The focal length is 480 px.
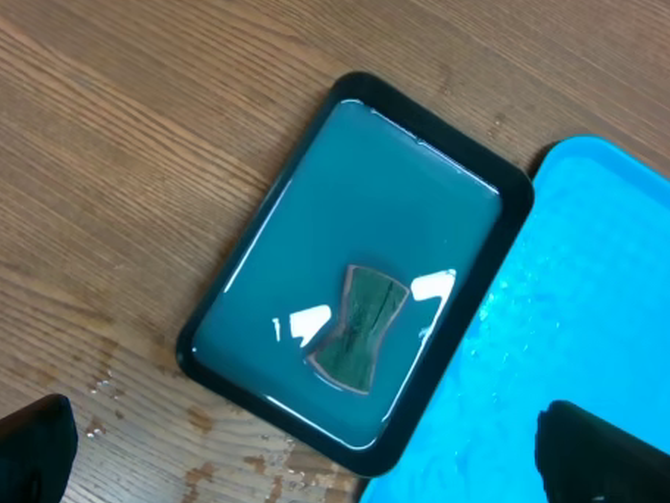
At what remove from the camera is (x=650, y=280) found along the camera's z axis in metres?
0.45

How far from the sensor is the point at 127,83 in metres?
0.38

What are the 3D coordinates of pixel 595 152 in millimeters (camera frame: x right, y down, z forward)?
(235, -89, 443)

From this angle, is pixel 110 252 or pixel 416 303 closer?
pixel 110 252

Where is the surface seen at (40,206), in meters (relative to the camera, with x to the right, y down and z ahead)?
(-0.232, -0.035, 0.361)

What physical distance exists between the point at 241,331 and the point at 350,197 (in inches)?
5.57

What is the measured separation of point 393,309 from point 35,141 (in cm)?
31.4

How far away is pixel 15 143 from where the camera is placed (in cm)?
36.3

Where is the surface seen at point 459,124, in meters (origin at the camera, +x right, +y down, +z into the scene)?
(0.110, -0.113, 0.432)

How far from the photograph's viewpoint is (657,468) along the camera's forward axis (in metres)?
0.07

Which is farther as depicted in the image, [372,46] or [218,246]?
[372,46]

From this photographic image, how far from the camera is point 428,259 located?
410 millimetres

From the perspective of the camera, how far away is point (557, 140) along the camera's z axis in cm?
44.8

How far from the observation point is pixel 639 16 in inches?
18.75

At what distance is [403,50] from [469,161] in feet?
0.38

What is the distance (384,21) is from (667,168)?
301mm

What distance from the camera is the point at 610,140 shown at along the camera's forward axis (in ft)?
1.50

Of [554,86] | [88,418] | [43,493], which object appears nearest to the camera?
[43,493]

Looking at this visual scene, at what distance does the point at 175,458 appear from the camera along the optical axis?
36.2 centimetres

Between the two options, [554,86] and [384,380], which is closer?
[384,380]

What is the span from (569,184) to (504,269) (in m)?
0.10

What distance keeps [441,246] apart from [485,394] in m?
0.13

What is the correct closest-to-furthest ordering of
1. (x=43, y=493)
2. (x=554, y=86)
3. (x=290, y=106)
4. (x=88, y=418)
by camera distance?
(x=43, y=493) → (x=88, y=418) → (x=290, y=106) → (x=554, y=86)
